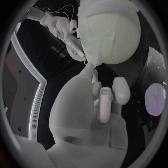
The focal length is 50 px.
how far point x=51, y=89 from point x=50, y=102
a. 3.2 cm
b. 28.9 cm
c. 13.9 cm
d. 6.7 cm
b
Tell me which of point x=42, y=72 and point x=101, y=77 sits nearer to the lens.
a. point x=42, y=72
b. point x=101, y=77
b
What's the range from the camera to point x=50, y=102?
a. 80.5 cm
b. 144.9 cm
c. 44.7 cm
a
